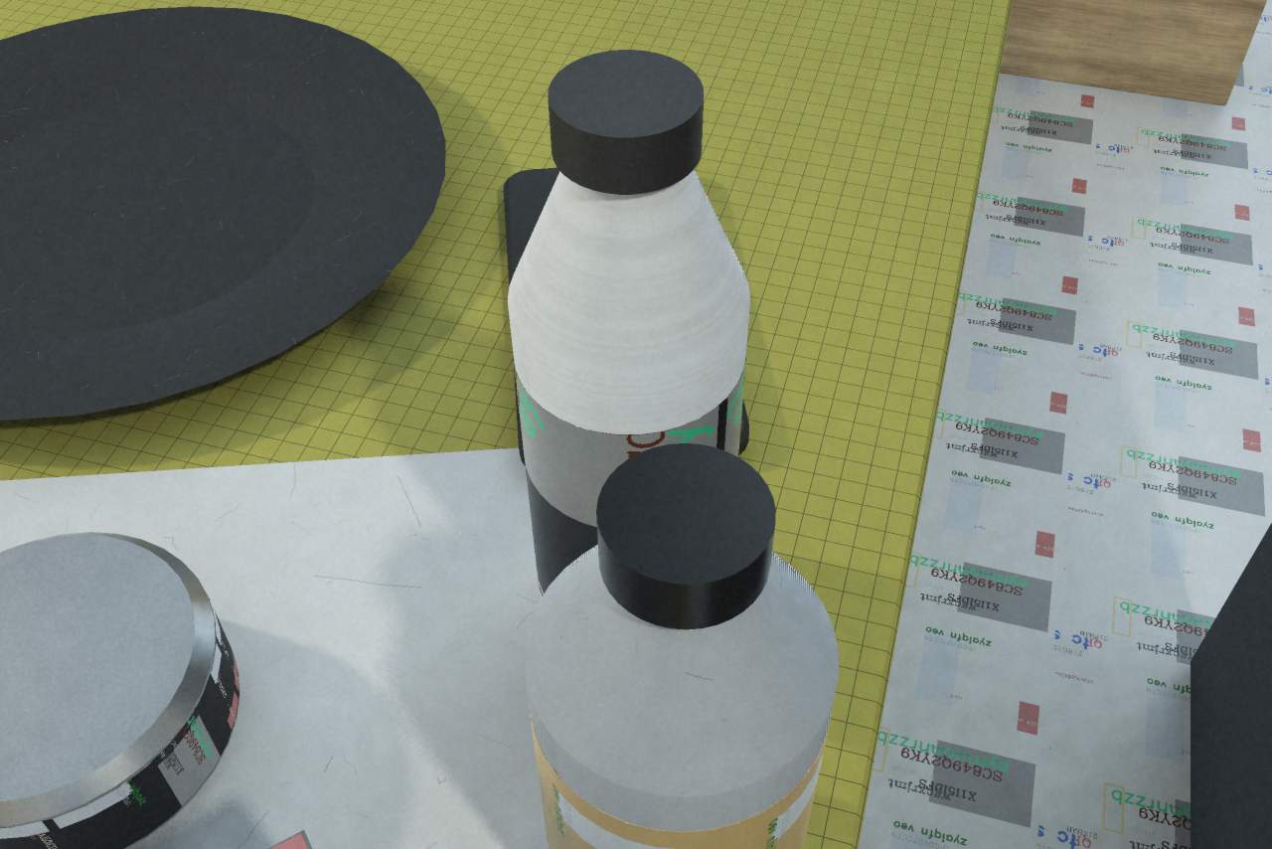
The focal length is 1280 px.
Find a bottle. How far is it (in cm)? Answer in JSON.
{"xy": [680, 668], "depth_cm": 21.8}
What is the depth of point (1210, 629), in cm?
135.2
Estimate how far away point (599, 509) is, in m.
0.21
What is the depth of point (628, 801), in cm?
23.0
